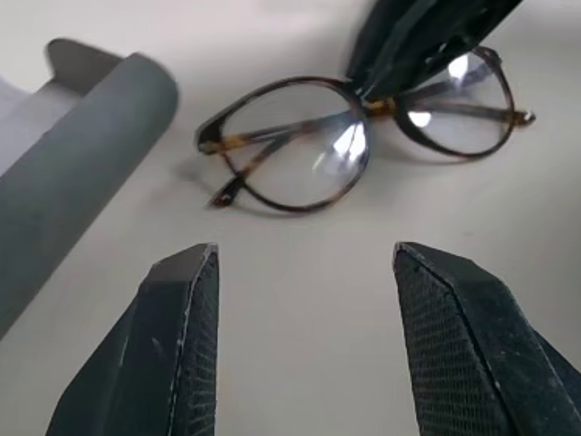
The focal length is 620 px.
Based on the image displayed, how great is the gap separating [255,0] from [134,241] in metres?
0.17

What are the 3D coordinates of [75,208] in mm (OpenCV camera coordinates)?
(-65, -3, 182)

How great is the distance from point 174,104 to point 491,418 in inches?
7.14

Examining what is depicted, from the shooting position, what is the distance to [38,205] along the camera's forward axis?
0.554ft

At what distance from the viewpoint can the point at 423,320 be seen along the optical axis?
8.8 cm

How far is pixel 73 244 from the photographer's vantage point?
187mm

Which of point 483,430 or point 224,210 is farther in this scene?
point 224,210

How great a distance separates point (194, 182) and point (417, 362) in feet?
0.45

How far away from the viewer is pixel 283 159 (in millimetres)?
219

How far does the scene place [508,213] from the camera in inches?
7.87

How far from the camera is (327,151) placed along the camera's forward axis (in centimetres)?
22.1

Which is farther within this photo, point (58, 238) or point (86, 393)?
point (58, 238)

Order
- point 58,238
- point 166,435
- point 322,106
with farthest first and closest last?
point 322,106, point 58,238, point 166,435

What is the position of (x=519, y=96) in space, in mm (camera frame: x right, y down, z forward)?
(89, -47, 243)

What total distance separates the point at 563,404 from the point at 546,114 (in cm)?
19.5

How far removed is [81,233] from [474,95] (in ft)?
0.51

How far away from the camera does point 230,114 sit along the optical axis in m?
0.24

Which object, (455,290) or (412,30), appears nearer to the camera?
(455,290)

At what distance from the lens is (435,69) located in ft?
0.69

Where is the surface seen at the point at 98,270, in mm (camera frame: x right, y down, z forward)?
(-60, 16, 187)

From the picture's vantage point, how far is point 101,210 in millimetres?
200

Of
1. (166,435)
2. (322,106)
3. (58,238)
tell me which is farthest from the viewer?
(322,106)
